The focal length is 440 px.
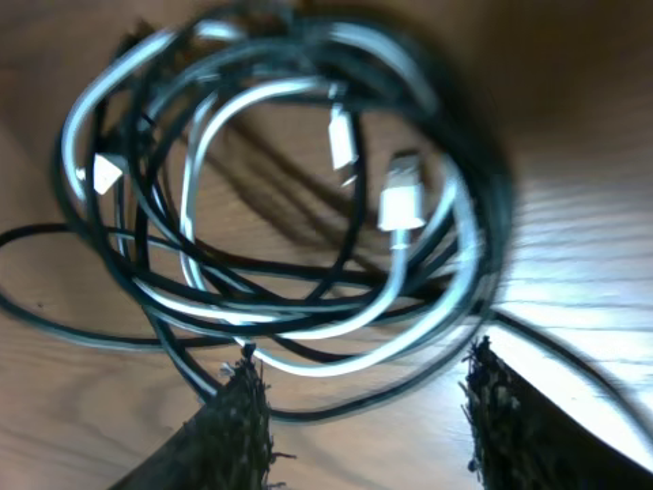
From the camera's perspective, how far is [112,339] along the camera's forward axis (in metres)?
0.283

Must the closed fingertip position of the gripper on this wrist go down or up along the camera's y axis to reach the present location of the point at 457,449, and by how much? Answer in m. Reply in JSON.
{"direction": "down", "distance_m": 0.054}

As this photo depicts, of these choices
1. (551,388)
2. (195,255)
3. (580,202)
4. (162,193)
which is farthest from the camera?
(162,193)

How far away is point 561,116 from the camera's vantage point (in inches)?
5.26

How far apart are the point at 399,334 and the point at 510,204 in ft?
0.231

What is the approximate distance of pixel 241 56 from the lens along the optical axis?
159 mm

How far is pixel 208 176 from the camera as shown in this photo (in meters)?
0.209

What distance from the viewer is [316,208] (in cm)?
18.6

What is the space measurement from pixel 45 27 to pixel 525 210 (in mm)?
249

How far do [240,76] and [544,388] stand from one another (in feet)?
0.539

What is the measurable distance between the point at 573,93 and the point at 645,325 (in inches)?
3.13

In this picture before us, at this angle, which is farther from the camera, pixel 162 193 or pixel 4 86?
pixel 4 86

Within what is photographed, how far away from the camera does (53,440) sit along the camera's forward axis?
0.360 metres

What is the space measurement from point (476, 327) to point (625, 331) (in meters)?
0.049

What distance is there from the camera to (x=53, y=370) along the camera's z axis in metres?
0.328

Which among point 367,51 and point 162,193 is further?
point 162,193

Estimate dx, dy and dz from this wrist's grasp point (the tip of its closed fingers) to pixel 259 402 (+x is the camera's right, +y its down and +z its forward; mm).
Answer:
(-21, 0, 3)

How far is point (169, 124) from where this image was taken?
20.2 cm

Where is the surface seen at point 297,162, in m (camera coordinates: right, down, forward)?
(-0.012, -0.034, 0.184)

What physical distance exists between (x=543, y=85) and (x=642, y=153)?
0.036m

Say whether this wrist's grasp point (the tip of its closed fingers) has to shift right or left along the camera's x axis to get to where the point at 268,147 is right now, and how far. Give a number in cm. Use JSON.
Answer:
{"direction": "left", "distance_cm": 3.0}

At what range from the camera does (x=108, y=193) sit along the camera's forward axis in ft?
0.787

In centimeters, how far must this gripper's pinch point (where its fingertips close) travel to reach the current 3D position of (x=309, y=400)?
13.2

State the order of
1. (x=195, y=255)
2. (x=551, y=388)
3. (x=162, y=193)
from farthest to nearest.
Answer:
(x=162, y=193) → (x=195, y=255) → (x=551, y=388)

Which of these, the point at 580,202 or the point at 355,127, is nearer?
the point at 580,202

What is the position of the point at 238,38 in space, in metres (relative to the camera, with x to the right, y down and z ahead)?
(-0.035, -0.083, 0.179)

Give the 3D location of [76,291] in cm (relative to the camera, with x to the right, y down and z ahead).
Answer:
(-15.6, 2.9, 28.6)
